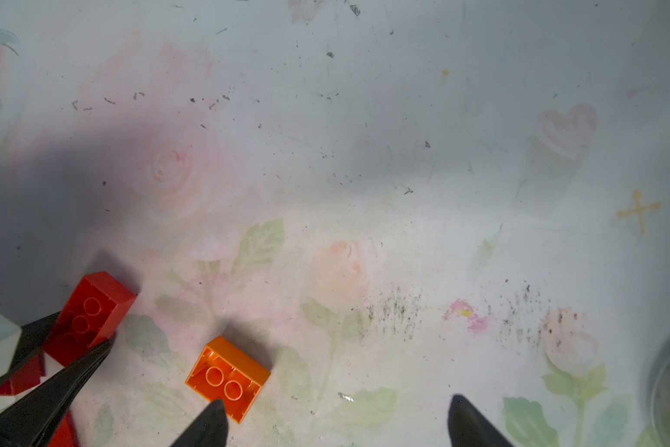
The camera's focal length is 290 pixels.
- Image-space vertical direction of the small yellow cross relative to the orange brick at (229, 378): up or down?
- up
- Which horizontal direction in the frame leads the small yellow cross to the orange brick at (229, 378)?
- left
